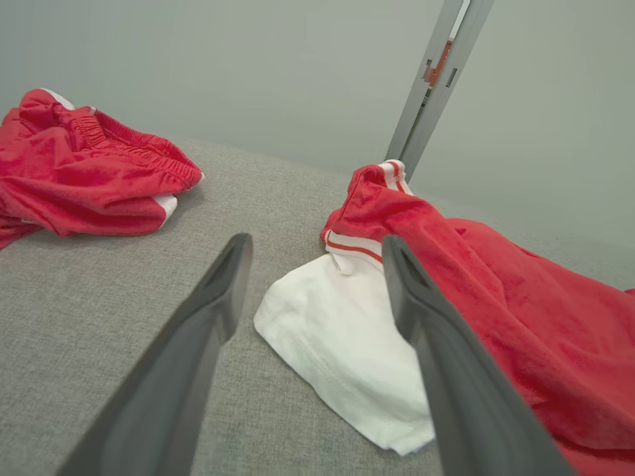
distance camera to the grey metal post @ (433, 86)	62.9 centimeters
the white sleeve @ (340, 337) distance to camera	18.1 centimeters
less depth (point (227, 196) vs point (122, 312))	point (122, 312)
